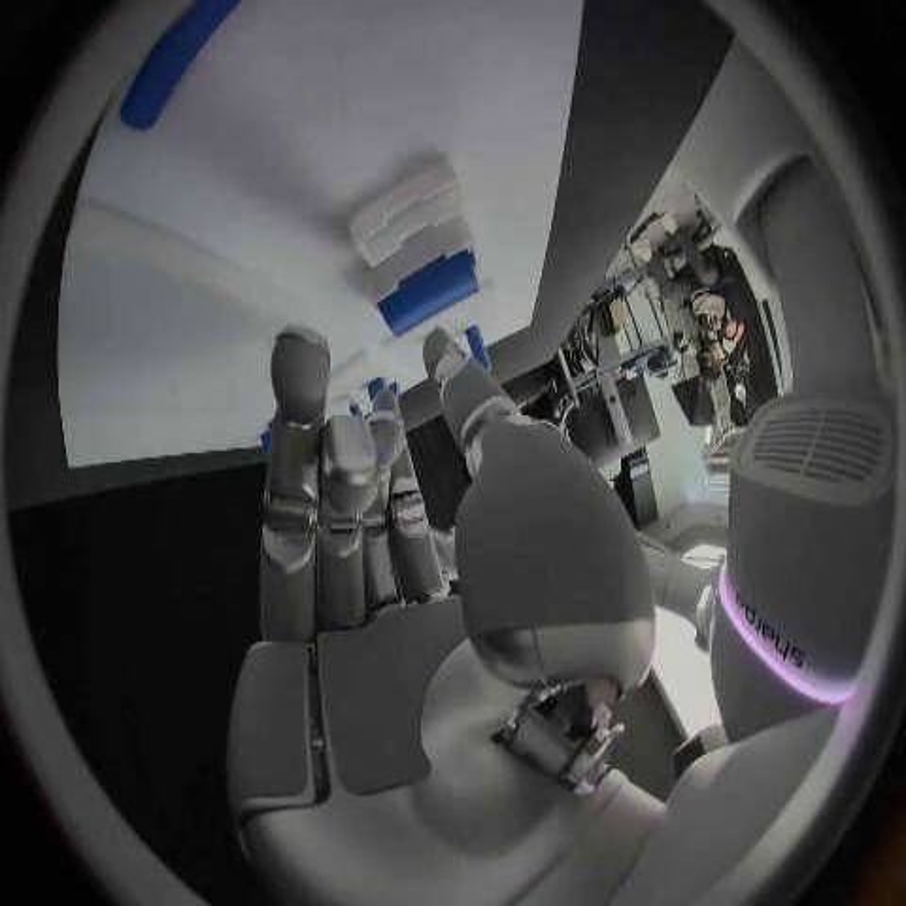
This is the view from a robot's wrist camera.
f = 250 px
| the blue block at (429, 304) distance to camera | 5.6 inches. |
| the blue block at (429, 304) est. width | 0.9 inches. |
